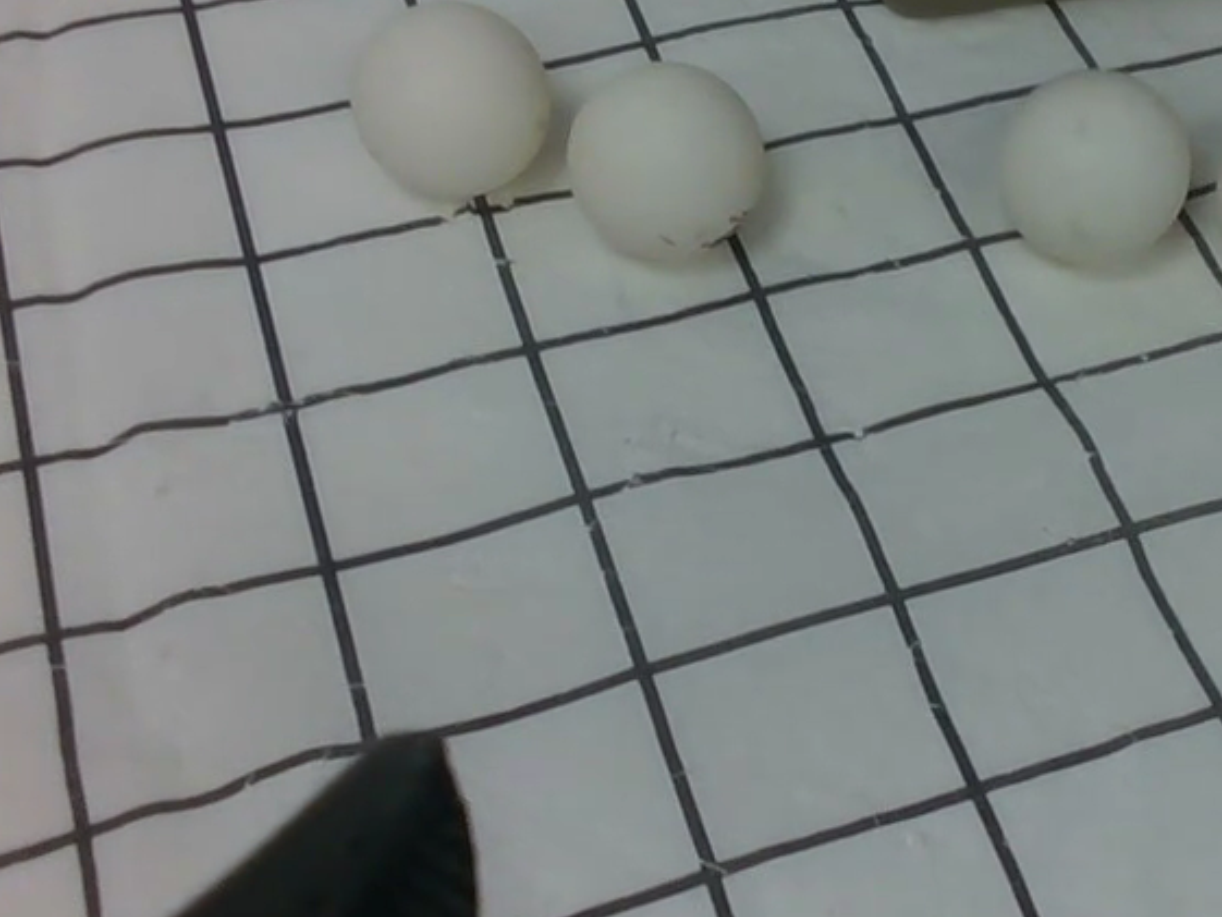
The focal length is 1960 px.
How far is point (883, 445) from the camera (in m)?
0.39
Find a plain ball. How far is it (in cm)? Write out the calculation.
Location: (1092, 144)
Opposite edges: (1096, 72), (1096, 269)
Size in the image = 269 - 72 = 197 px
Real size ≈ 4.1 cm
Distance from the camera = focal length × real size / size in the image = 1960 × 4.1 / 197 = 40.8 cm
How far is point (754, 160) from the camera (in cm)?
40.3
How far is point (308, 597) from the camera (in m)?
0.36
